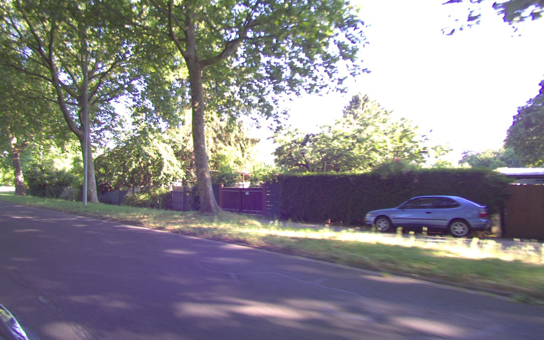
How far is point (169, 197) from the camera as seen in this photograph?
24.3m

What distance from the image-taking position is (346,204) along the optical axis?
14.8m

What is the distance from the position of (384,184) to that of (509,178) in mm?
4312

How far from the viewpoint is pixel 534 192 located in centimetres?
1057

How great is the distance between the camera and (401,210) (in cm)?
1145

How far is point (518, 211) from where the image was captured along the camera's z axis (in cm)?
1082

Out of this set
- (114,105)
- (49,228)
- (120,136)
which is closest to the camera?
(49,228)

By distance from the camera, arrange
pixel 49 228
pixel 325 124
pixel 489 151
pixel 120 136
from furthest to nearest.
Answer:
1. pixel 489 151
2. pixel 120 136
3. pixel 325 124
4. pixel 49 228

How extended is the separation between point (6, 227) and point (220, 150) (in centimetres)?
1454

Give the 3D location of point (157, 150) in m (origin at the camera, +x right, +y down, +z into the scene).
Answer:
(-8.05, -1.34, 21.94)

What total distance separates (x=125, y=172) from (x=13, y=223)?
52.8 feet

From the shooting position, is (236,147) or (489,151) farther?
(489,151)

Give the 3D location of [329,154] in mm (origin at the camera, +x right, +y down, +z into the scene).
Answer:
(3081, -794, 16798)

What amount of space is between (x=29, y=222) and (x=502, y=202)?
56.0 ft

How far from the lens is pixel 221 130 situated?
83.6 ft

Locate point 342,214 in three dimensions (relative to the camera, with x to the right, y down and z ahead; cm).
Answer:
(336, 206, 1484)

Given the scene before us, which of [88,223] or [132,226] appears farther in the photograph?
[88,223]

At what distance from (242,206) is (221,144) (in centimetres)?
689

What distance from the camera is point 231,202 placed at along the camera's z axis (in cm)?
2021

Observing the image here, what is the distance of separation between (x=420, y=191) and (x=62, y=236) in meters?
12.5

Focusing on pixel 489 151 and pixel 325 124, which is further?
pixel 489 151

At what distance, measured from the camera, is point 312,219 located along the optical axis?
631 inches

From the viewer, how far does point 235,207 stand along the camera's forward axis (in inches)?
787
